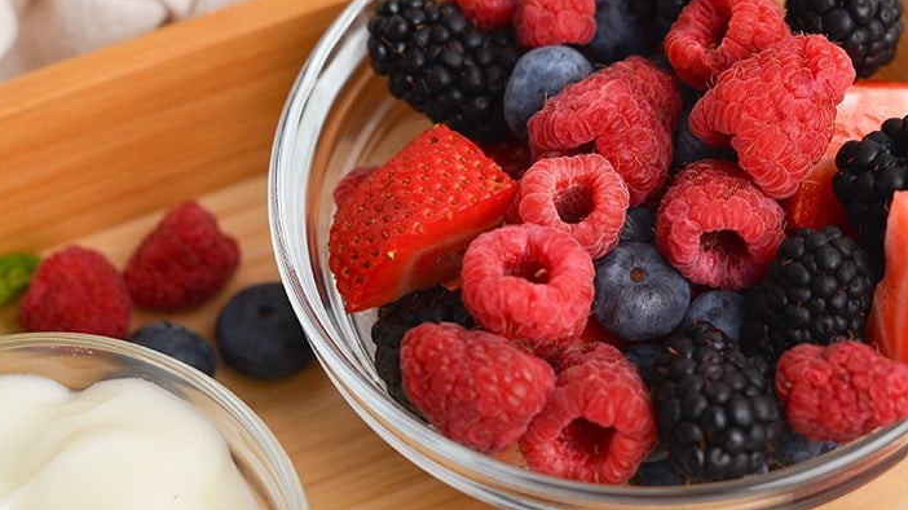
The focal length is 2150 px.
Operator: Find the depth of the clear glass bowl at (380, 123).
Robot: 0.416 meters
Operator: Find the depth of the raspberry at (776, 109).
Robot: 0.352 meters
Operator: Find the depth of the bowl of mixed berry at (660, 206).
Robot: 0.368 meters
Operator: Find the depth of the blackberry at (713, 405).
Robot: 0.332 meters
